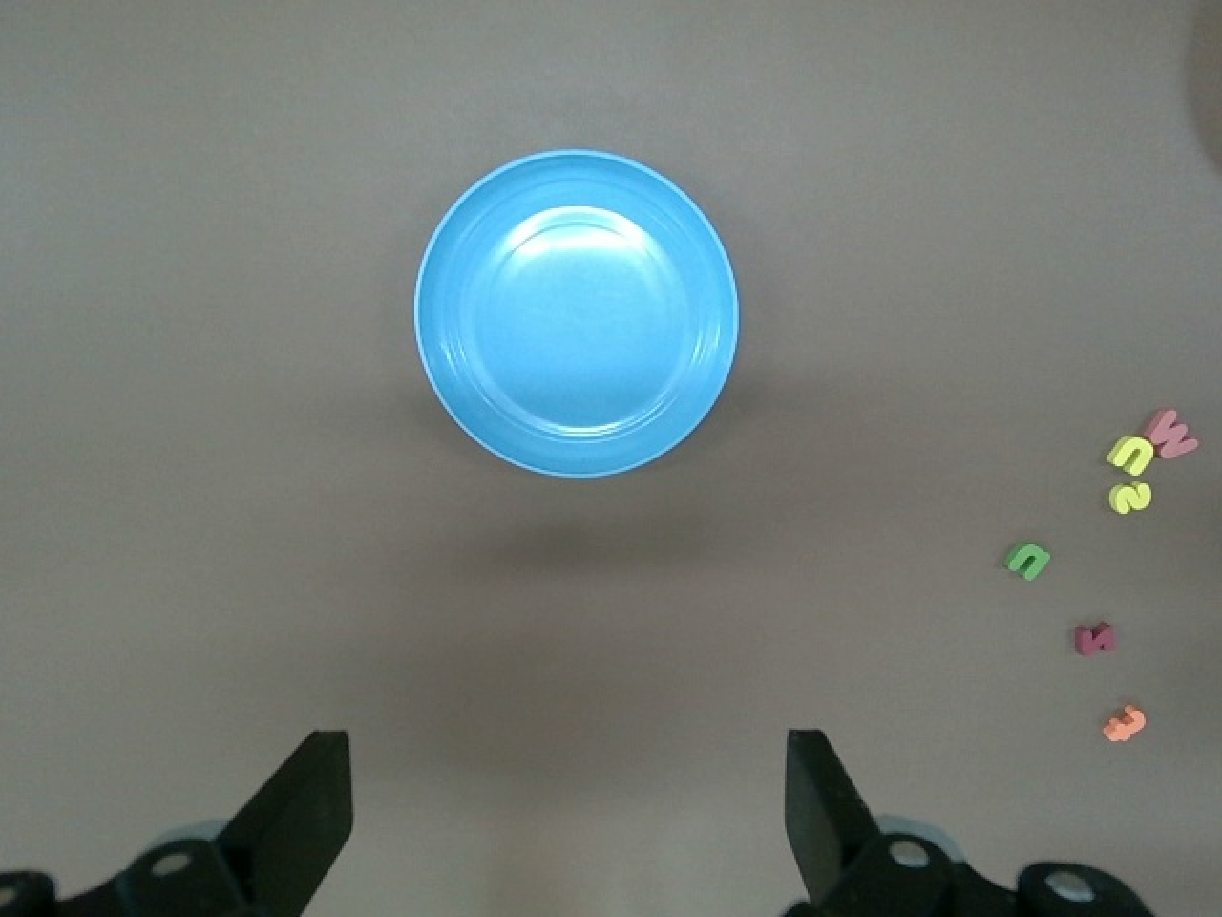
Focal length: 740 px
Q: How far away does the blue plate sit from the point where this was shot? No need to be exact.
A: 18 inches
Q: width check, the blue plate vs 15 inches: is it wider
(Y/N)
A: N
